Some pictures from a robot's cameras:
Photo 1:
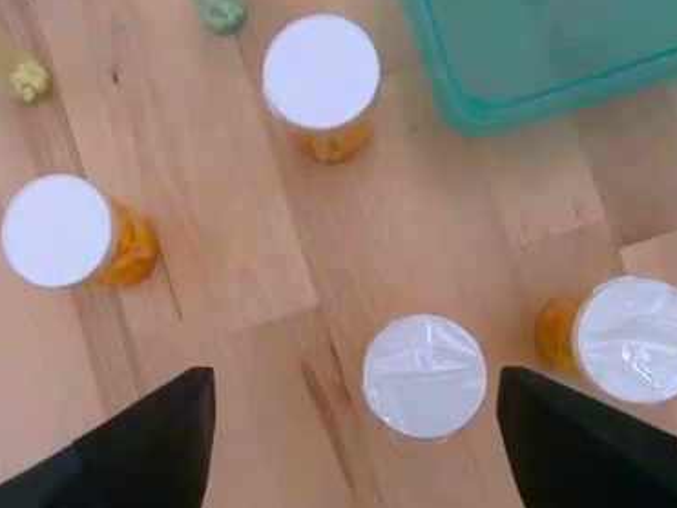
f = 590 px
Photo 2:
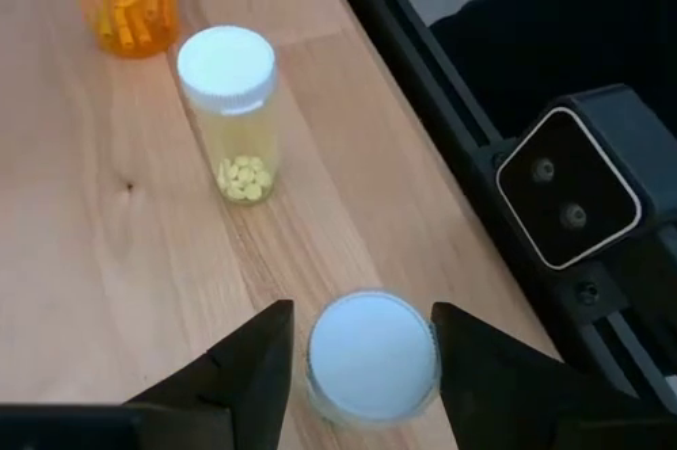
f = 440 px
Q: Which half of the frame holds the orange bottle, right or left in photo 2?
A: Left
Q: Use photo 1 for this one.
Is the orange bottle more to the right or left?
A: Right
